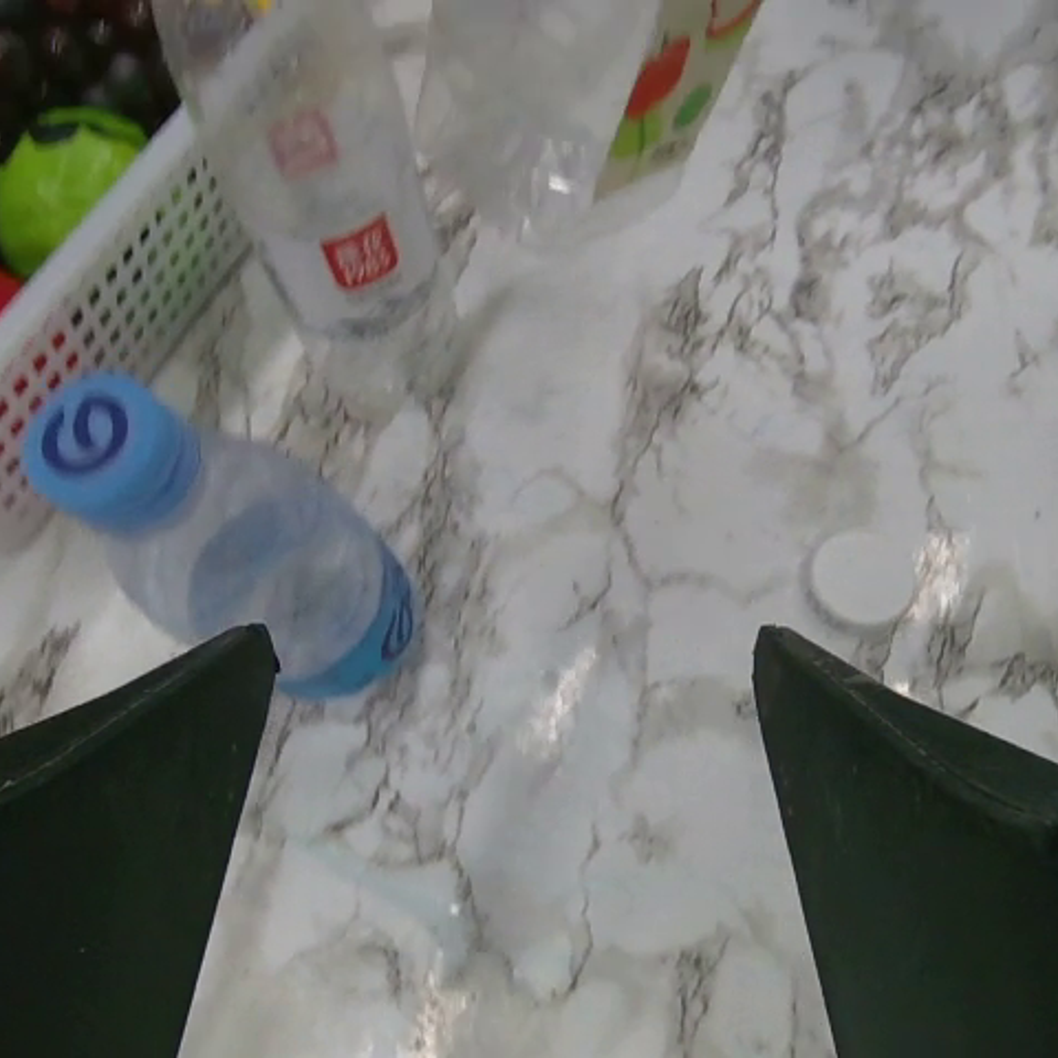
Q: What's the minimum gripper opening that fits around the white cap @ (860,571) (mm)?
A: 39 mm
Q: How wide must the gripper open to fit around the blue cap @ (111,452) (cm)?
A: 3.4 cm
